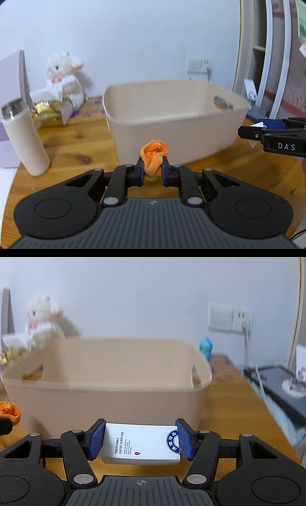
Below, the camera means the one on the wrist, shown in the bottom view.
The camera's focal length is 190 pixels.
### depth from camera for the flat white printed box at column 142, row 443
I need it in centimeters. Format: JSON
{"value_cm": 12.3}

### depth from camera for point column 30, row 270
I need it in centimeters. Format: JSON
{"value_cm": 53.0}

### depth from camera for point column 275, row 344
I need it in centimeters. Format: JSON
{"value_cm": 64.3}

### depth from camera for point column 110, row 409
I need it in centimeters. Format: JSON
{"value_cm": 19.9}

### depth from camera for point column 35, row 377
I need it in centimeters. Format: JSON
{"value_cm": 46.5}

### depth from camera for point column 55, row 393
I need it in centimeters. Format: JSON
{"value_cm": 19.1}

